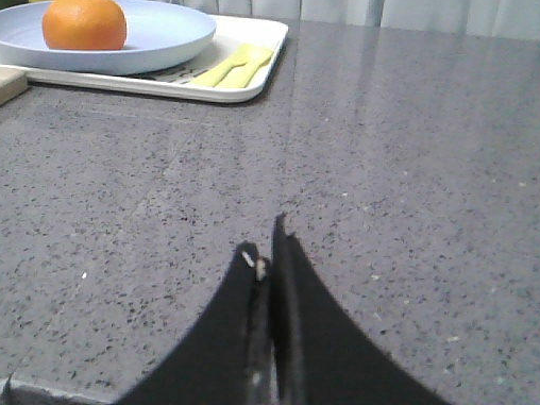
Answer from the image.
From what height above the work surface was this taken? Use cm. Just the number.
16.7
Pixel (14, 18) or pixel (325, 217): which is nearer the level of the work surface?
pixel (325, 217)
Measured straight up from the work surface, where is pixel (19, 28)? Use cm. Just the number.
1.9
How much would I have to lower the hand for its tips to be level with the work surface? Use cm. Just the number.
8.8
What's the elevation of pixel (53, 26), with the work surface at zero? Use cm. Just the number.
4.6
